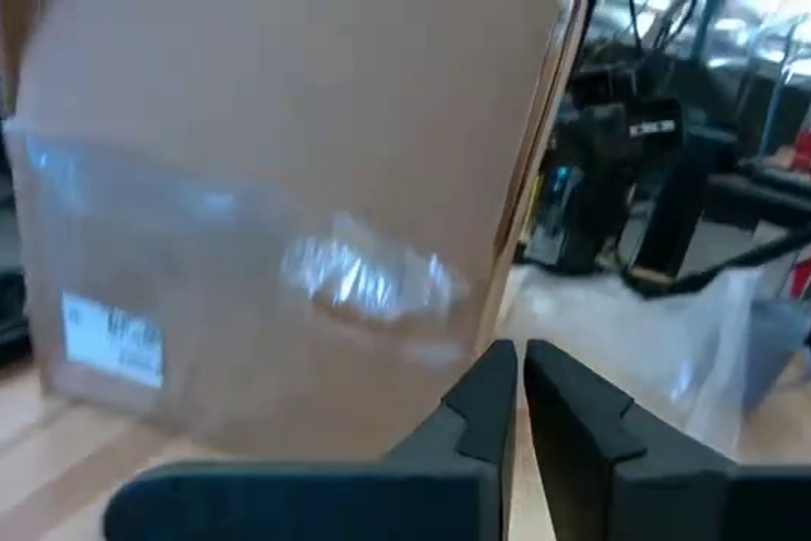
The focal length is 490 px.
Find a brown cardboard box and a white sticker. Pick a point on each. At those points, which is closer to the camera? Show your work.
Brown cardboard box: pixel (361, 107), depth ≈ 21.1 cm
White sticker: pixel (114, 338), depth ≈ 27.1 cm
Depths: 21.1 < 27.1
Closer: brown cardboard box
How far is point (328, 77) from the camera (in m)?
0.21
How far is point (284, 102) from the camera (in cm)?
21.5
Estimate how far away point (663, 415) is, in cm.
41.7
